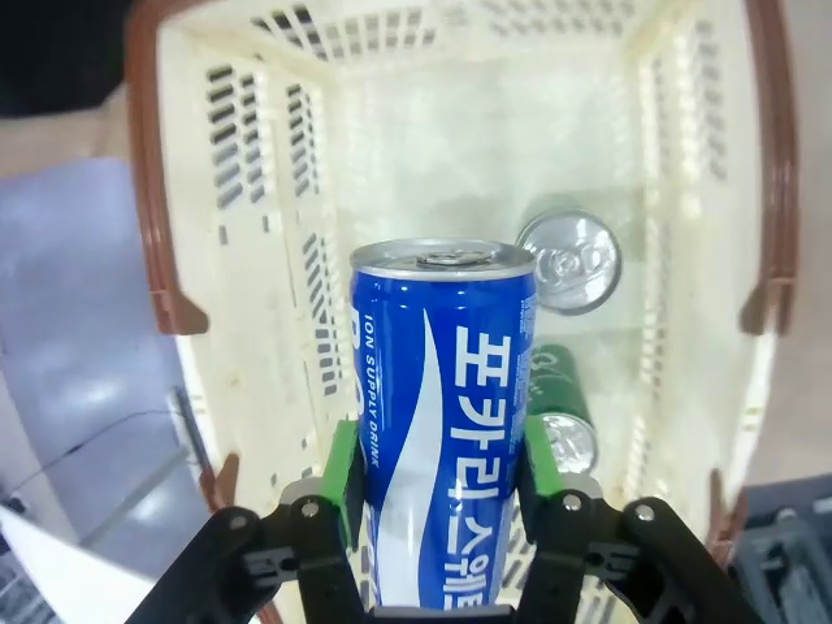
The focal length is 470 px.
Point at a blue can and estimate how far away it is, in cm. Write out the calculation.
Location: (442, 455)
Edge pixels: (359, 424), (523, 424)
Size in the image = 523 − 359 = 164 px
Real size ≈ 4.3 cm
Depth = focal length × real size / size in the image = 470 × 4.3 / 164 = 12.3 cm
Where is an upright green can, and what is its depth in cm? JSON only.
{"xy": [568, 260], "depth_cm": 21.1}
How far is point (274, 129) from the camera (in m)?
0.264
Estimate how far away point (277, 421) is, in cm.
27.1
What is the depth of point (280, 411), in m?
0.273
